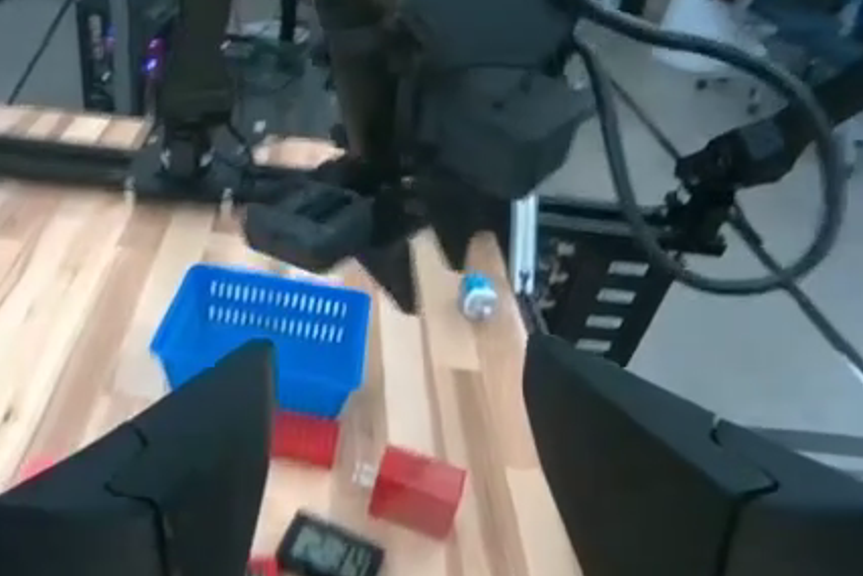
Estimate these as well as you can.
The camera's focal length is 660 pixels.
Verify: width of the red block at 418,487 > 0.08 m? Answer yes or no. No
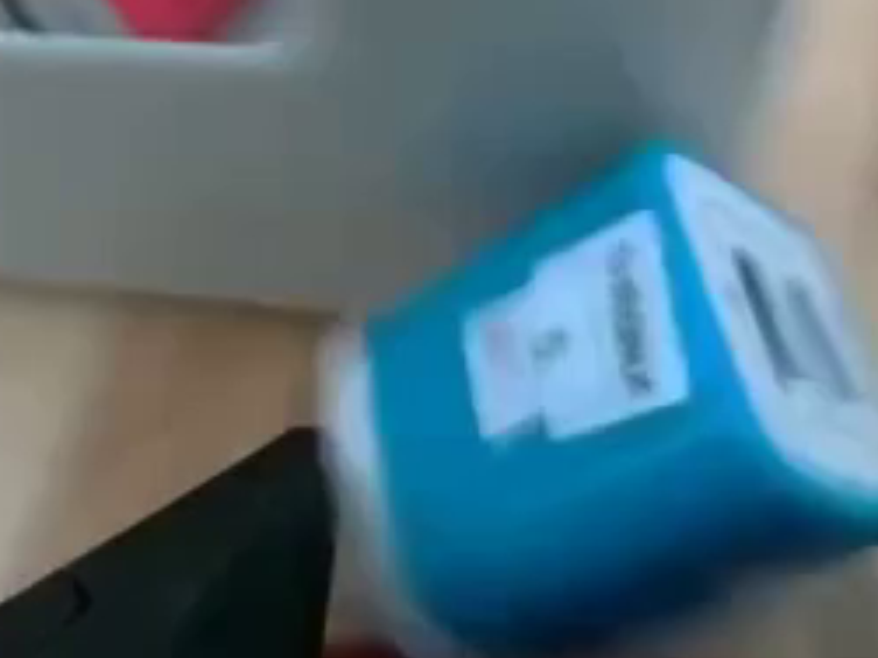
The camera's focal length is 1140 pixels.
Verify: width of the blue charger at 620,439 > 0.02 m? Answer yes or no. Yes
